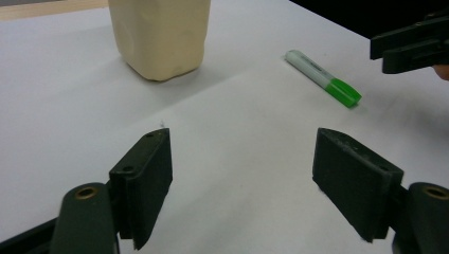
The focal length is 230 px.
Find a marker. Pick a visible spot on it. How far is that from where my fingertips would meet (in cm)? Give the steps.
Where the fingertips would meet: at (243, 142), depth ≈ 11.4 cm
Marker: at (339, 89), depth ≈ 29.4 cm
Forward = object depth - fingertip depth = 29.4 - 11.4 = 18.0 cm
Right of the fingertips ≈ 13.8 cm
Down from the fingertips ≈ -5.6 cm
Straight-line distance = √(forward² + right² + down²) = √(18.0² + 13.8² + (-5.6)²) = 23.4 cm
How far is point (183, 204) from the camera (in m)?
0.173
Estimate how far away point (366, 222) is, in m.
0.073
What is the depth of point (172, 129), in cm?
22.1
